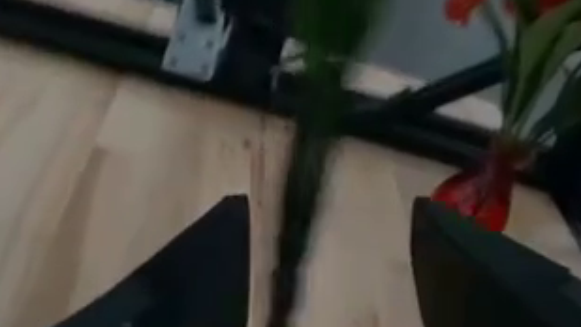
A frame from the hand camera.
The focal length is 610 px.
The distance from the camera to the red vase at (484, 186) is 52.6 cm.
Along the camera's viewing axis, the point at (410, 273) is 49.7 cm out.
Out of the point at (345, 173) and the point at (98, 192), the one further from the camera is the point at (345, 173).
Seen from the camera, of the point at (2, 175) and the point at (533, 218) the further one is the point at (533, 218).
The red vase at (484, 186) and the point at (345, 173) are 12.7 cm apart.
